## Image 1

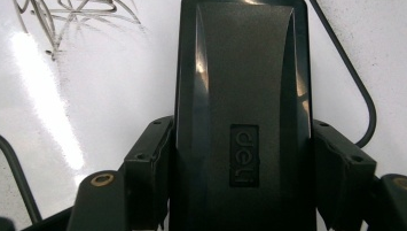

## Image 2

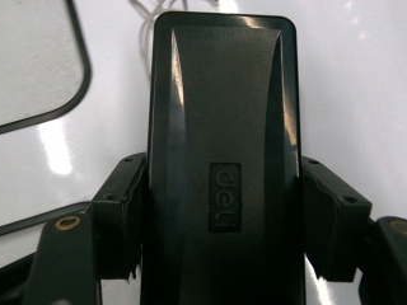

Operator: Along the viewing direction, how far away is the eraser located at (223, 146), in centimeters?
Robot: ~7.6 cm
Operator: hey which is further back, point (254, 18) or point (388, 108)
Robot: point (388, 108)
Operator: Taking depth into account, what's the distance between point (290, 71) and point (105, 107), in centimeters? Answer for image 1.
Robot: ~7.8 cm
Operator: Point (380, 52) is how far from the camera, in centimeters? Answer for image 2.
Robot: ~13.2 cm
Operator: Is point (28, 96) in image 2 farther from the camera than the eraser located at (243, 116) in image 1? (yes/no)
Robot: yes
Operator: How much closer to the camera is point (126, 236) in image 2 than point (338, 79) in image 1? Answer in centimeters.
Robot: 6.1 cm
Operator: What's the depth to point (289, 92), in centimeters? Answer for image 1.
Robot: ~7.7 cm
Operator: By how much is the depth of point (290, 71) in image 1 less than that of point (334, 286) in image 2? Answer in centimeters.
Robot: 2.1 cm
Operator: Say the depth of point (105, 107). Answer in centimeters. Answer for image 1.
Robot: ~11.1 cm
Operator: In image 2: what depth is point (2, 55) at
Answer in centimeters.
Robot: ~11.4 cm
